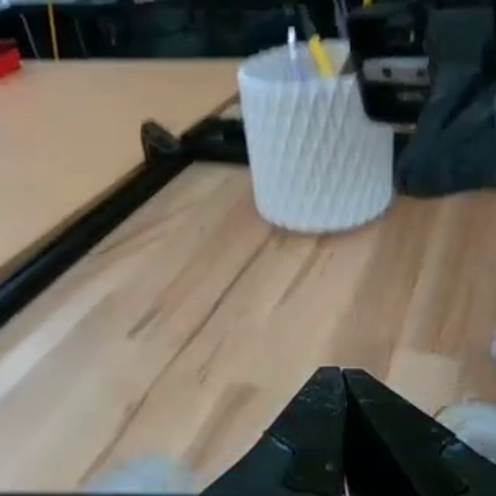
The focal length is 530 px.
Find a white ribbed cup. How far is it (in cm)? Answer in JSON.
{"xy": [316, 146], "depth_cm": 38.1}
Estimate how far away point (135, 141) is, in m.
0.661
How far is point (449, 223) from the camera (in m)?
0.430
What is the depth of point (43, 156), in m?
0.655
